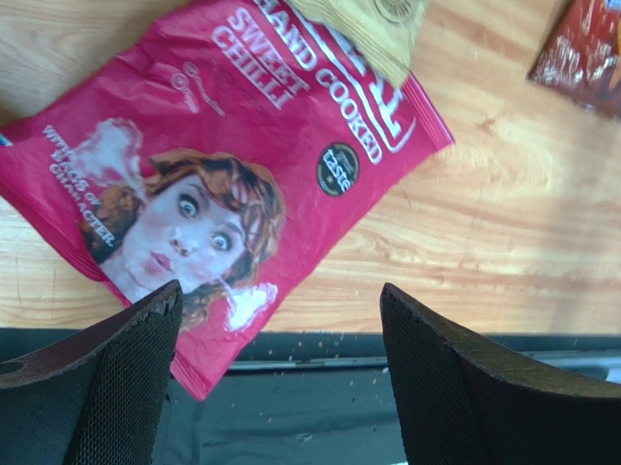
- the CHIPS bag at column 605, row 62 approach depth from the fingertips (cm): 26.9
- the pink bag at column 197, row 170 sideways correction (cm): left: 4.7
- the pink bag at column 197, row 170 distance along gripper axis (cm): 9.3
- left or right from the jaws to the CHIPS bag at column 605, row 62: right
